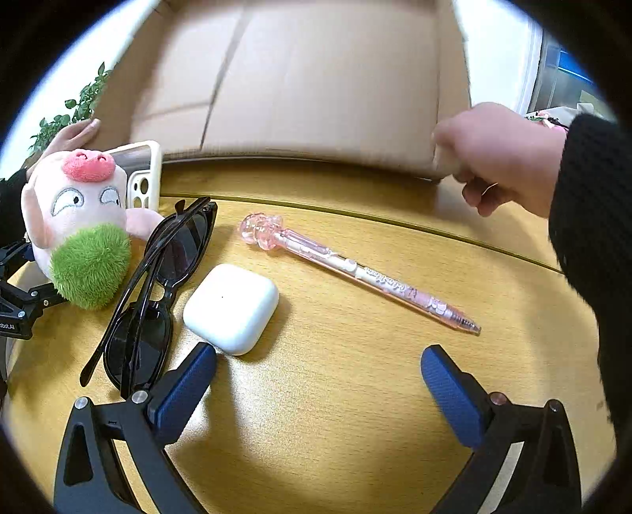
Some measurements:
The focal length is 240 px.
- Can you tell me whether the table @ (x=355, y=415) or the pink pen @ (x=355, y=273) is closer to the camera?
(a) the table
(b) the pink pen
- a
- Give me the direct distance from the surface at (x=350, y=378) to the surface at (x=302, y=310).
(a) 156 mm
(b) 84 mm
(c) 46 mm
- c
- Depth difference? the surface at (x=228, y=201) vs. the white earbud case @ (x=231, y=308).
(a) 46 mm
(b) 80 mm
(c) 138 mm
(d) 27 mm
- b
